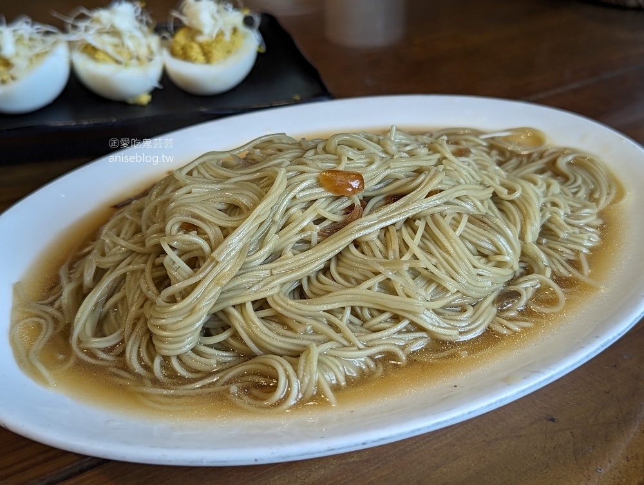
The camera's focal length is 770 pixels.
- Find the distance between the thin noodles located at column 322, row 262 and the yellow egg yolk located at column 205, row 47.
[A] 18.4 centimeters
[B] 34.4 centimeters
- A
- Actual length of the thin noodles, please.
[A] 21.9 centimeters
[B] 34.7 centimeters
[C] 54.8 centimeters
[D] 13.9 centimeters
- A
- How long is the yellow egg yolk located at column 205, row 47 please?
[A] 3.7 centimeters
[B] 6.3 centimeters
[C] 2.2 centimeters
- A
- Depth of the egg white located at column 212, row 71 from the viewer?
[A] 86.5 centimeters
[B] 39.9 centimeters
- B
